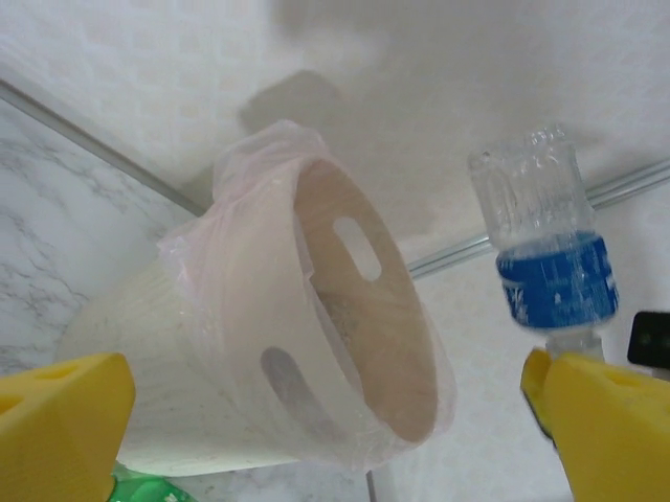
### Point (x=607, y=418) and point (x=307, y=332): distance (cm)?
18.9

### camera to point (x=69, y=277) distance pls
In cm, please.
43.8

### Next: point (x=307, y=332) or point (x=607, y=418), which is closer to the camera?
point (x=607, y=418)

